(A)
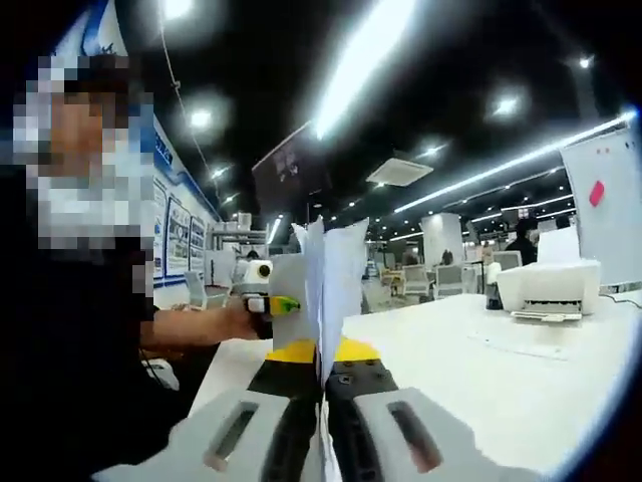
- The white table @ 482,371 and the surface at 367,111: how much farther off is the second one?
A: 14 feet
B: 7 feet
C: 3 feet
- B
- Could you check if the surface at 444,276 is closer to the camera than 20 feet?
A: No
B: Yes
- B
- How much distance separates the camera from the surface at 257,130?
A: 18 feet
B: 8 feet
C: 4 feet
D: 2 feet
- B
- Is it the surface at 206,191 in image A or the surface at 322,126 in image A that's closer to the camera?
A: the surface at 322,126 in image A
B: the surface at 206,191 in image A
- A
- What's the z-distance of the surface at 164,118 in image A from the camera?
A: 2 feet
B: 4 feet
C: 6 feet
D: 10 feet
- C
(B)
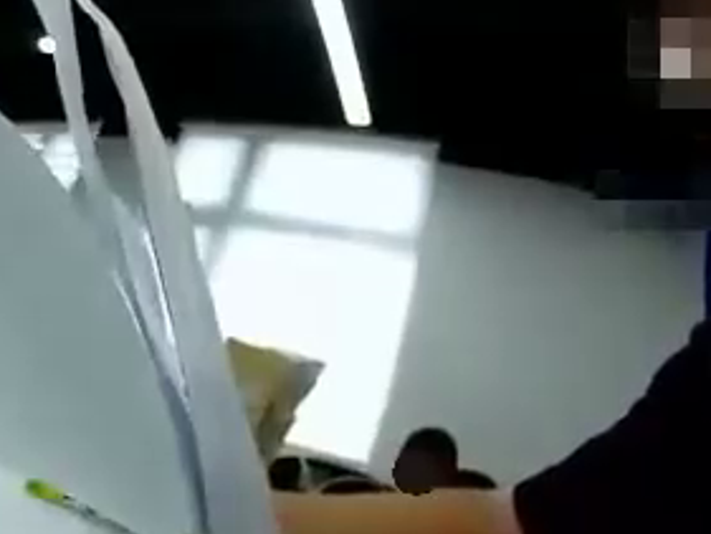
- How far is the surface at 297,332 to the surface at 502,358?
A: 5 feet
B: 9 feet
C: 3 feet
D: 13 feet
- C
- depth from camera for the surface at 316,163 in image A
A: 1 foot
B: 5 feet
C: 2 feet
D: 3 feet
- D
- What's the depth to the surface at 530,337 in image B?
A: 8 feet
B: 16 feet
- A
